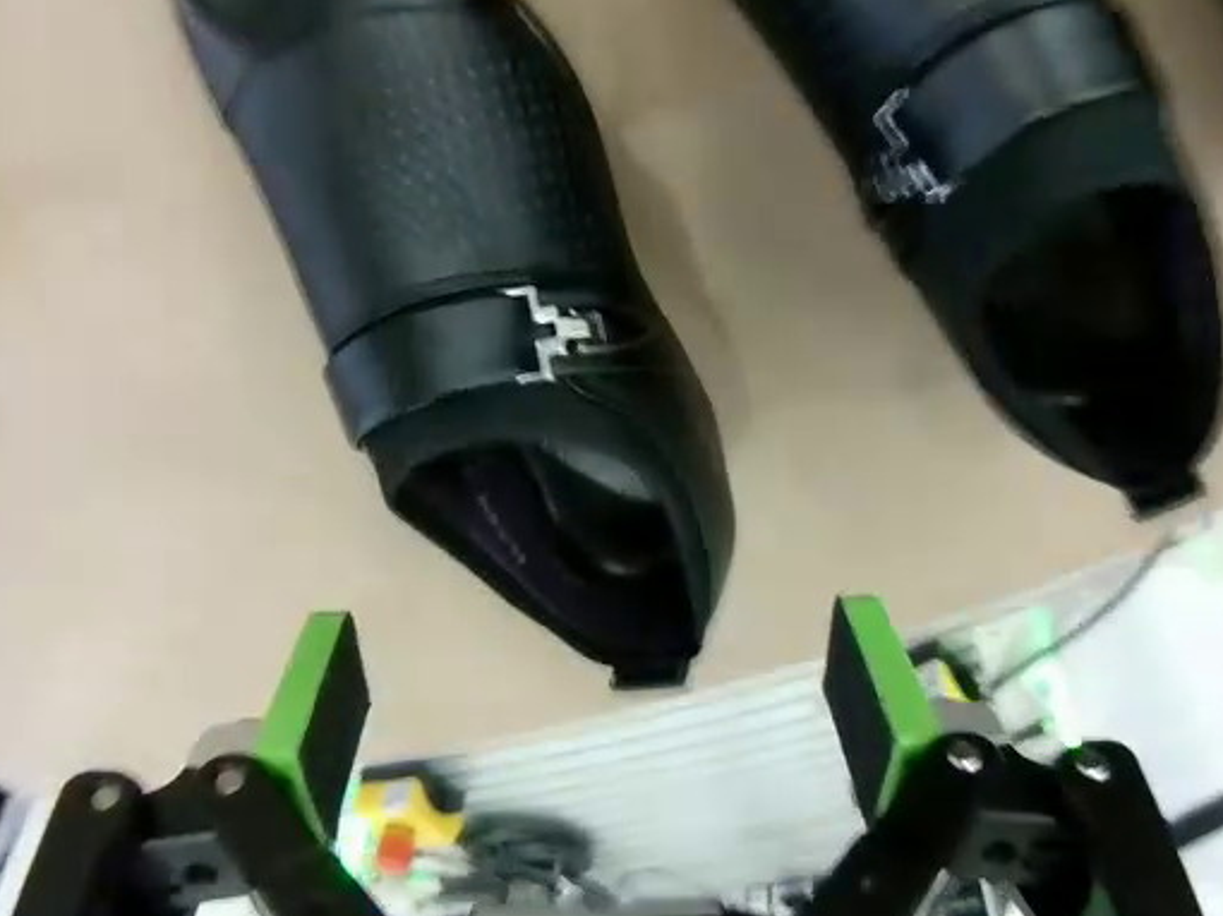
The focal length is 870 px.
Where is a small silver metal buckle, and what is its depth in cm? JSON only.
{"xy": [574, 334], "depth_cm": 21.4}
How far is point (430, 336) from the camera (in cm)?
20.6
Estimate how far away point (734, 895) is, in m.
0.919
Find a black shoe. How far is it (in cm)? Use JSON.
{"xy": [521, 399], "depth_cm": 20.6}
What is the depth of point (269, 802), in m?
0.092
